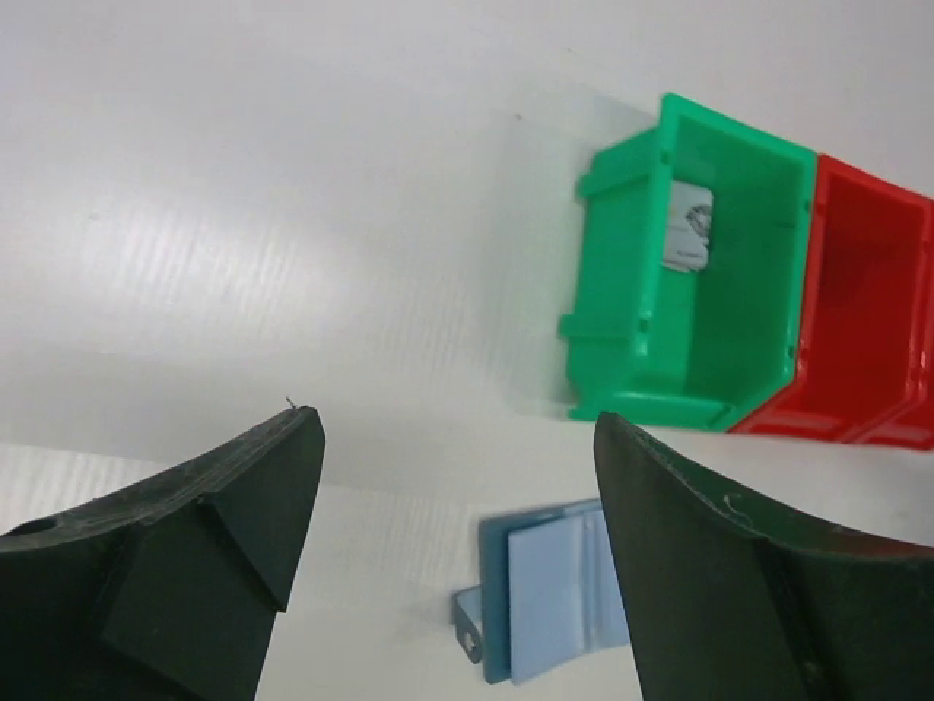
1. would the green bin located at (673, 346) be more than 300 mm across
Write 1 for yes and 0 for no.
0
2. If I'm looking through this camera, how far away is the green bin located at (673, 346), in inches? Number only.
15.7
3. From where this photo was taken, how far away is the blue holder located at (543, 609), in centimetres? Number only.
35.7
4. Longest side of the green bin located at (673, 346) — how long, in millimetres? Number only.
186
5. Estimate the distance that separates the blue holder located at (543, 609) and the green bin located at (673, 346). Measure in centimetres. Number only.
19.6
